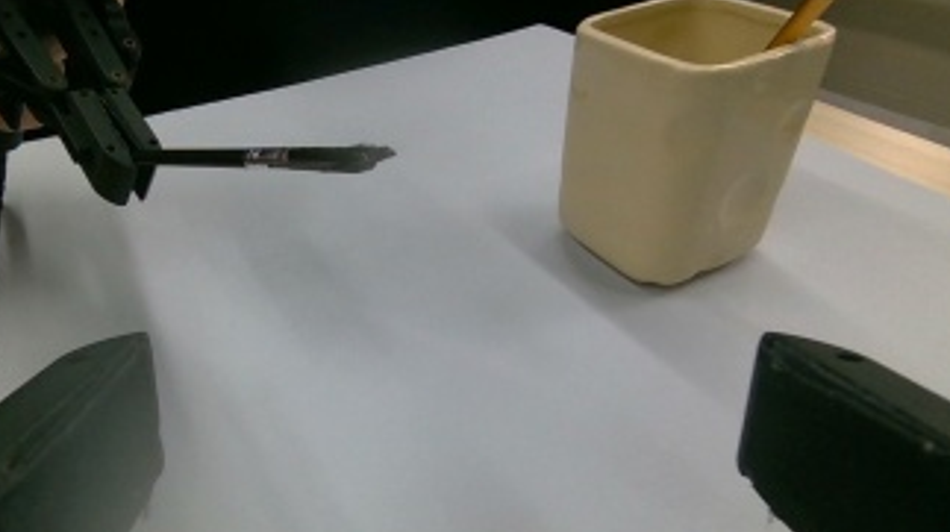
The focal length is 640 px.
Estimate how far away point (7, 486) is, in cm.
5.8
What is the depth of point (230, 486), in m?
0.244
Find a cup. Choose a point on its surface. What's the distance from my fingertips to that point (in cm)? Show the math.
Where the fingertips would meet: at (443, 353), depth ≈ 11.2 cm
Cup: at (689, 101), depth ≈ 24.5 cm
Forward = object depth − fingertip depth = 24.5 − 11.2 = 13.3 cm
Right of the fingertips ≈ 10.5 cm
Down from the fingertips ≈ -8.9 cm
Straight-line distance = √(forward² + right² + down²) = √(13.3² + 10.5² + (-8.9)²) = 19.1 cm
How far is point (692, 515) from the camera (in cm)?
22.0
